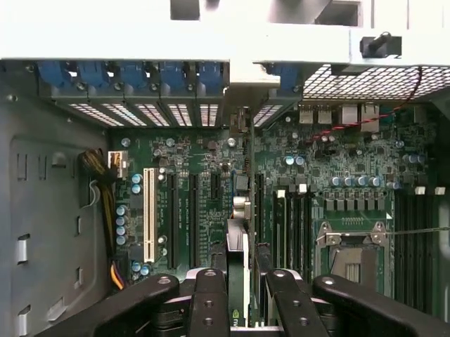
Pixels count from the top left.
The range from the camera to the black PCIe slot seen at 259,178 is 26.1 cm.
